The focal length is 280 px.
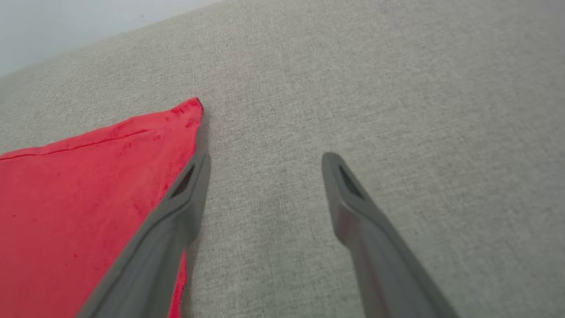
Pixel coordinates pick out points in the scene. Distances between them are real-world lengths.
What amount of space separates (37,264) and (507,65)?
315 millimetres

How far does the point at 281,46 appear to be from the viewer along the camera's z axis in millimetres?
229

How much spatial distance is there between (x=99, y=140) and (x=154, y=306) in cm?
18.0

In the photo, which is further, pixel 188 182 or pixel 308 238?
pixel 308 238

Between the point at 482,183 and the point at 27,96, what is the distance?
1.311 ft

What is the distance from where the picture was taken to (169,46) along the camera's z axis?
0.877 ft

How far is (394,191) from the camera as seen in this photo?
0.491ft

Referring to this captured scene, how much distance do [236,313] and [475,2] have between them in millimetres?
281

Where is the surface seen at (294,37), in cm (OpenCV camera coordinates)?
(1.0, -10.3, 23.3)

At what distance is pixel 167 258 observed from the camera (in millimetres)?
69

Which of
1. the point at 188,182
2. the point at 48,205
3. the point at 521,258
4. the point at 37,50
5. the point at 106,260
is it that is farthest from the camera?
the point at 37,50

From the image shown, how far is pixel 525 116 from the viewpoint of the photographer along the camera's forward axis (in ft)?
0.53

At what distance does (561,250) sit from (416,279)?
11.5 cm

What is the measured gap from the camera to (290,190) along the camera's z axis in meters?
0.16

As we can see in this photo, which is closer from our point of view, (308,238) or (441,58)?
(308,238)

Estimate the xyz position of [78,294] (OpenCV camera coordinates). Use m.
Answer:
(-0.109, 0.072, 0.143)

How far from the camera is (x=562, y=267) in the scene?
12.4 centimetres

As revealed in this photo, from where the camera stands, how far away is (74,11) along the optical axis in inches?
16.91

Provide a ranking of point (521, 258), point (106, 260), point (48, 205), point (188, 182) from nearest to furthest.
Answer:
point (188, 182)
point (521, 258)
point (106, 260)
point (48, 205)

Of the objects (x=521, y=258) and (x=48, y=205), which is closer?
(x=521, y=258)

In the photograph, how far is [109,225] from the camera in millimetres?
160

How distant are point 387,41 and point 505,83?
0.08m

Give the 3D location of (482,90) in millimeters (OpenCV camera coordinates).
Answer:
(122, -42, 175)
